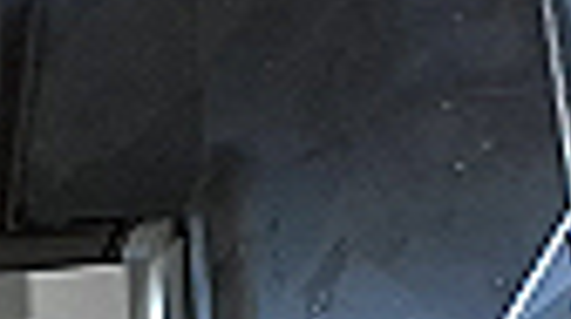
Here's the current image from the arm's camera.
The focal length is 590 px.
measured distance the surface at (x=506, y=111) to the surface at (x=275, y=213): 15.8 centimetres.
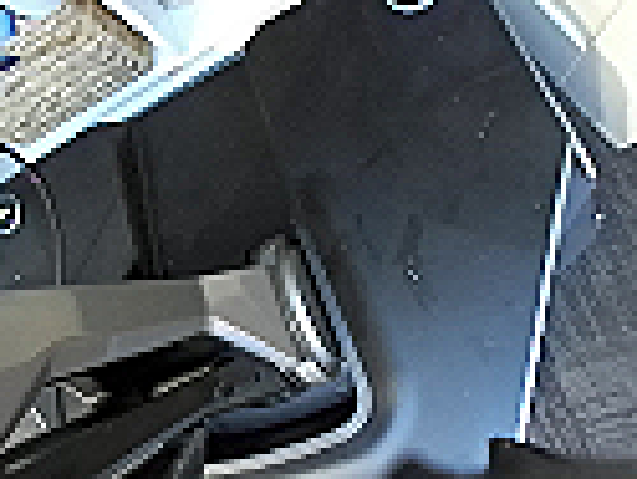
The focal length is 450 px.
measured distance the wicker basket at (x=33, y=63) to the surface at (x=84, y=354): 59.6 centimetres.
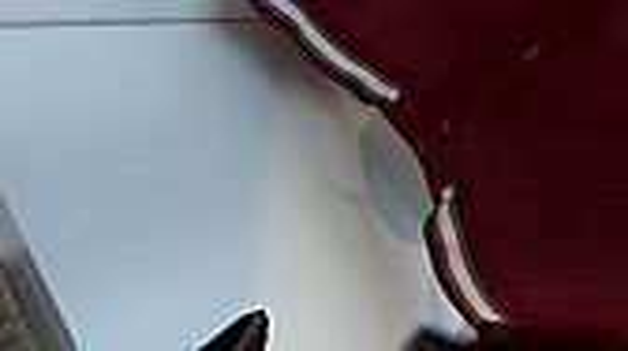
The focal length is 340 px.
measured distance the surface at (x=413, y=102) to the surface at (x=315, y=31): 9.8 centimetres.
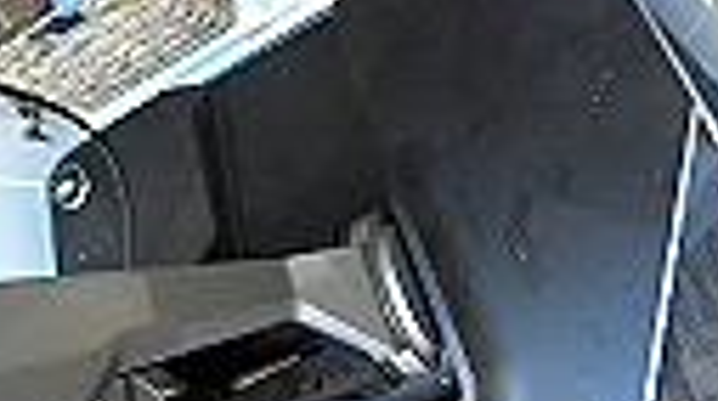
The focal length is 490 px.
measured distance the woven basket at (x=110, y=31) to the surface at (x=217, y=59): 15.5 centimetres.
